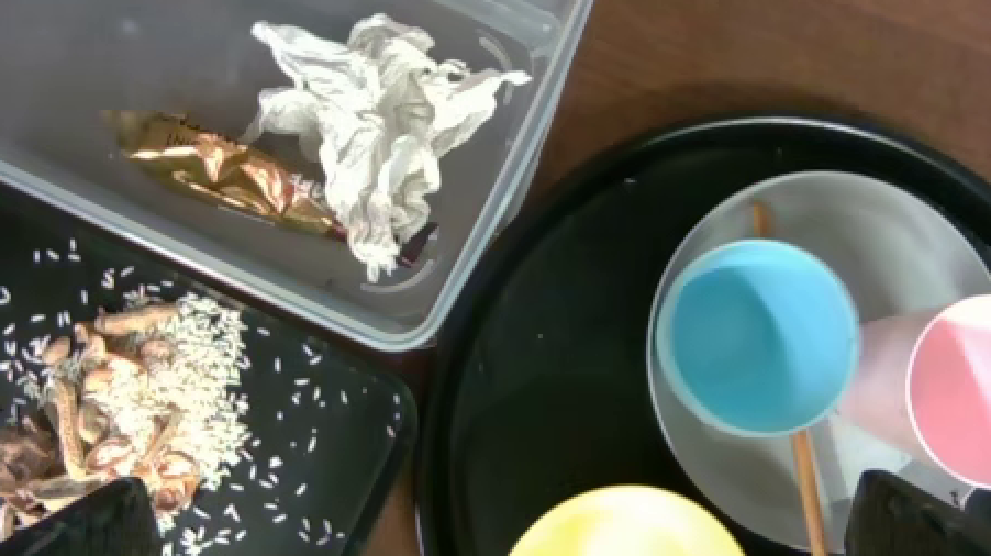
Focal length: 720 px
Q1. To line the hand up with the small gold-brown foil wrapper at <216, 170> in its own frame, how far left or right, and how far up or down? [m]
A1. The alignment correction needed for the small gold-brown foil wrapper at <216, 170> in the gripper's own frame is 0.140 m to the left and 0.038 m down.

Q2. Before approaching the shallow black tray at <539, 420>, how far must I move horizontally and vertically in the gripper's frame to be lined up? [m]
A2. The alignment correction needed for the shallow black tray at <539, 420> in the tool frame is 0.015 m to the right and 0.159 m down.

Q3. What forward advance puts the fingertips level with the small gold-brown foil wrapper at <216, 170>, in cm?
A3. The small gold-brown foil wrapper at <216, 170> is 25.3 cm ahead.

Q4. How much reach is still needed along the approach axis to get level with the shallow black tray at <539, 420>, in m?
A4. Roughly 0.218 m.

